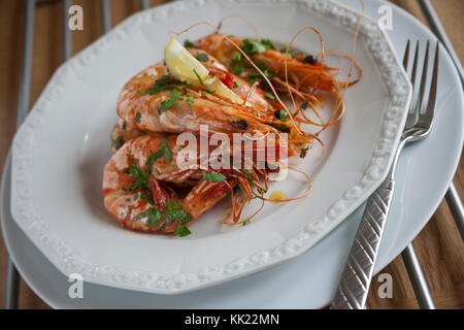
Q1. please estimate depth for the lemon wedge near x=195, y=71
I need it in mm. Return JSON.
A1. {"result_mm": 421}

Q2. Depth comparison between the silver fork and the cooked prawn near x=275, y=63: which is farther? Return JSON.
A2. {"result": "cooked prawn"}

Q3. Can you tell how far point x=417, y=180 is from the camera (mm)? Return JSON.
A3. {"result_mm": 379}

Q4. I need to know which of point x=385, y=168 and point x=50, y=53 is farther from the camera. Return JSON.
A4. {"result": "point x=50, y=53"}

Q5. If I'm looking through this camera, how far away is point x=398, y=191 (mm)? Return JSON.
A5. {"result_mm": 381}

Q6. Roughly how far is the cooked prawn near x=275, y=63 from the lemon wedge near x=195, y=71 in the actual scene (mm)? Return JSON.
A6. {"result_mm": 71}

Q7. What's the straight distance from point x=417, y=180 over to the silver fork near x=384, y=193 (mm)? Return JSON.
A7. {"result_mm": 21}

